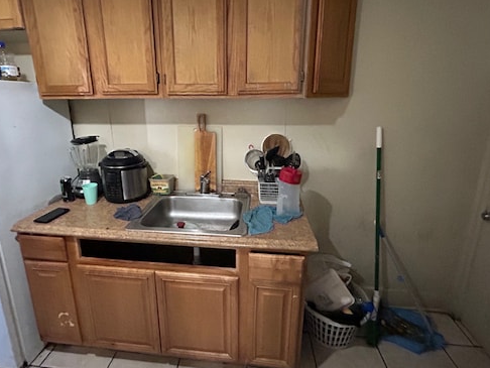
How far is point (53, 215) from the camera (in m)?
1.438
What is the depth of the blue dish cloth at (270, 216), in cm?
140.2
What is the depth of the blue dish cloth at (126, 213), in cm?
147.6
